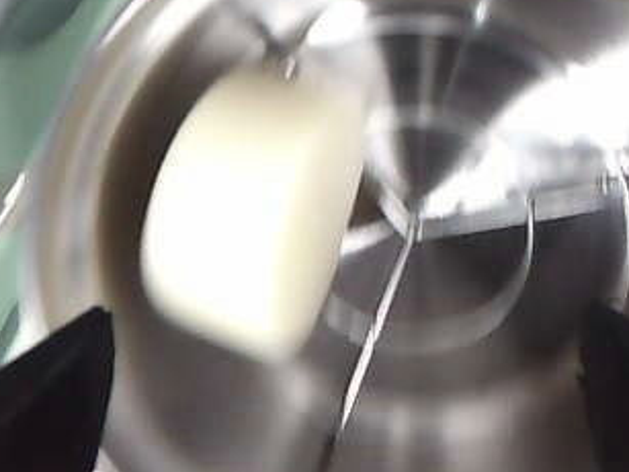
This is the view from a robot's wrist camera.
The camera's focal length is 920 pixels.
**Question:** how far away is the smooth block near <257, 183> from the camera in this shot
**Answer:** around 184 millimetres

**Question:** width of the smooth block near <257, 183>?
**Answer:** around 41 millimetres

